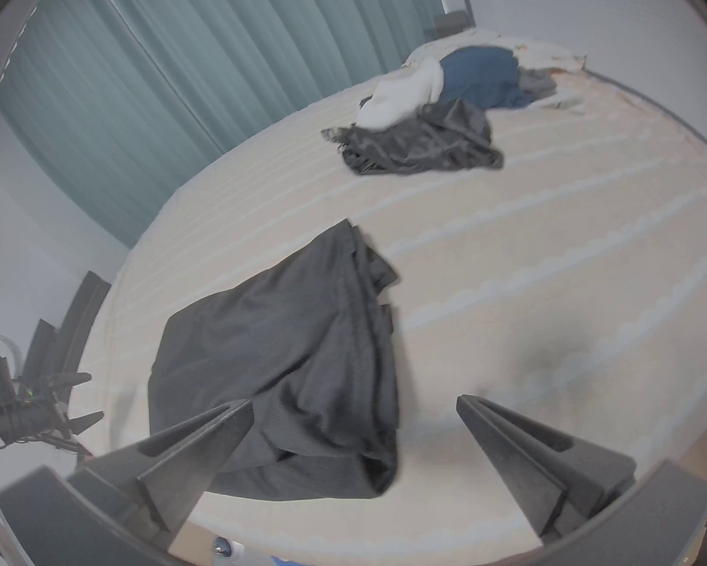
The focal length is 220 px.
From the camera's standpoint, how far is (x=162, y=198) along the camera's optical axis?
4.839ft

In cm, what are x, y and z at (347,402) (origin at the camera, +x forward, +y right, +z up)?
(13.8, -0.4, -7.9)

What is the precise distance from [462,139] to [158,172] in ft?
6.858

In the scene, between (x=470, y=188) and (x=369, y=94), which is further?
(x=369, y=94)

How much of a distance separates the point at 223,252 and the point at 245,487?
1.127 feet

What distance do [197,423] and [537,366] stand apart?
18.3 cm

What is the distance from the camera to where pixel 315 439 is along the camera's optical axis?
12.0 centimetres

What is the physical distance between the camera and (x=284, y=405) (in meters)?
0.143

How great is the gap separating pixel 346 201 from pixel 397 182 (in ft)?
0.234

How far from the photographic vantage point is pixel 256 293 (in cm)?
21.7

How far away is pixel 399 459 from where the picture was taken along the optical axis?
0.385ft

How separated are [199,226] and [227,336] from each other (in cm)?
45.0

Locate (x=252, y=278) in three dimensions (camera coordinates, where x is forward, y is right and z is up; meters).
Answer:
(0.235, -0.112, 0.005)

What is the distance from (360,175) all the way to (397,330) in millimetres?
248

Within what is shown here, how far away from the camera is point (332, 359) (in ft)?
0.518

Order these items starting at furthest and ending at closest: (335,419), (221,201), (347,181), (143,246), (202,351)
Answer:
1. (143,246)
2. (221,201)
3. (347,181)
4. (202,351)
5. (335,419)

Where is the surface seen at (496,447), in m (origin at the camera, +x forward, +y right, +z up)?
(0.059, 0.051, -0.057)

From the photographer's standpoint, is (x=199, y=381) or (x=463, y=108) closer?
(x=199, y=381)

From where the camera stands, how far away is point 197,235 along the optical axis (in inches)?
18.38

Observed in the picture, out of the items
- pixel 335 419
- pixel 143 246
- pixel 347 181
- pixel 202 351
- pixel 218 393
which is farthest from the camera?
pixel 143 246

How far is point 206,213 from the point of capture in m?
0.531

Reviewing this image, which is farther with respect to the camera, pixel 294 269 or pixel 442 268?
pixel 294 269

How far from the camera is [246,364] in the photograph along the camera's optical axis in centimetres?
18.0
